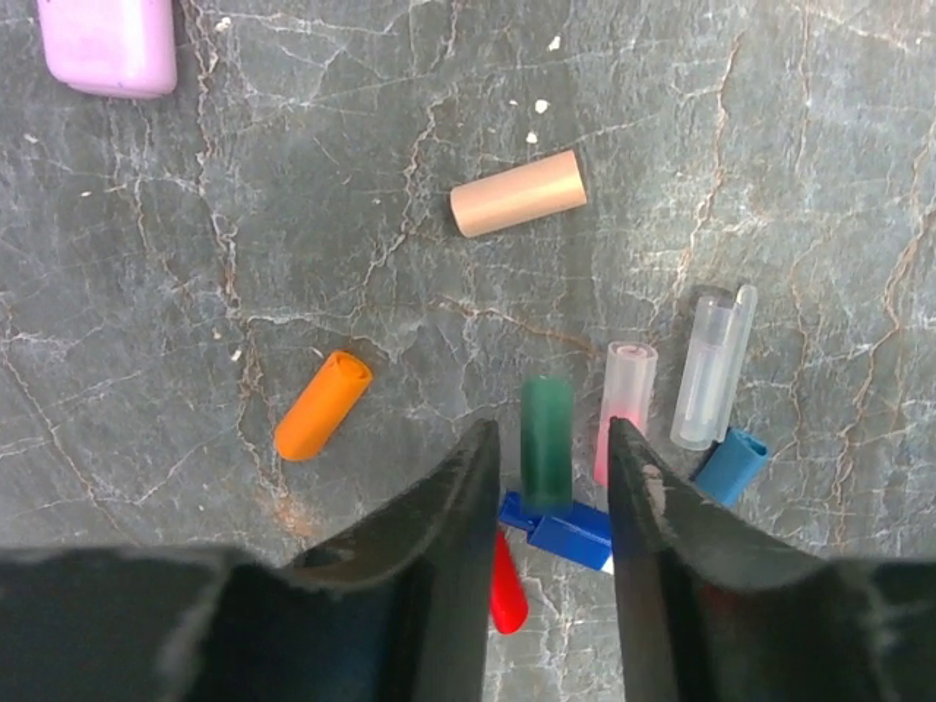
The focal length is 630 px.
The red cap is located 3 in from the end effector's fingertips.
